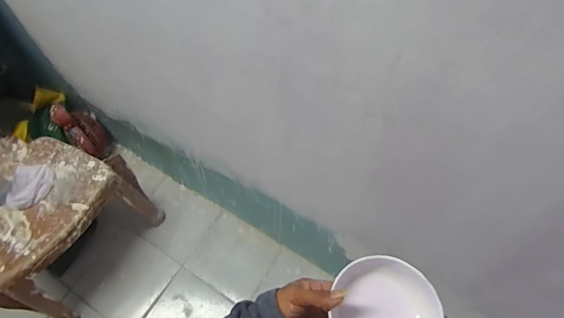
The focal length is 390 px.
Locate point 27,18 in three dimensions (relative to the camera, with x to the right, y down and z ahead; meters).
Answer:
(-0.900, -0.495, 1.331)

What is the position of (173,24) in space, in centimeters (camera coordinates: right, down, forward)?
(-30.6, -38.1, 108.1)

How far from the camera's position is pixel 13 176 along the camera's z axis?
4.207 ft

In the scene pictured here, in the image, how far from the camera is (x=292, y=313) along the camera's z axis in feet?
1.689

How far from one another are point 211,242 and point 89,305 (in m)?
0.504

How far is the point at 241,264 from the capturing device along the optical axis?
1600 millimetres

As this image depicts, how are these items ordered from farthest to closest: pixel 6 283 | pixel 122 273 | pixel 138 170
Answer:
pixel 138 170 → pixel 122 273 → pixel 6 283

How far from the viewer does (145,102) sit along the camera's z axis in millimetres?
1353

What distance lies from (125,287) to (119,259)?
0.112m

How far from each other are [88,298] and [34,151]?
580 mm

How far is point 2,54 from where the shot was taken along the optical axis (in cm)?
132.7

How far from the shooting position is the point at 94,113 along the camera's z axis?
67.87 inches

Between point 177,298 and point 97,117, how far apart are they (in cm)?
86.5

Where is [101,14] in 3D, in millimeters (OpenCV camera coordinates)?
(-571, -457, 1199)

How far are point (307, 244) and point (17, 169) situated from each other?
1.020 m

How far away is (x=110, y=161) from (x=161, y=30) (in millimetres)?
485

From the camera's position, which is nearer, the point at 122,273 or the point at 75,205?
the point at 75,205

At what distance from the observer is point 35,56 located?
1445 millimetres

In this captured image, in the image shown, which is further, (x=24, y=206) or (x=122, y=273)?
(x=122, y=273)

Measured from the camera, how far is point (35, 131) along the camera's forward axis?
163.3 centimetres

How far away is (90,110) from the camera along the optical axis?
1728mm

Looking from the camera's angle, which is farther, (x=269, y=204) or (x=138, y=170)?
(x=138, y=170)

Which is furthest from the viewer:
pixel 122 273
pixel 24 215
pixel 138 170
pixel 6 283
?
pixel 138 170
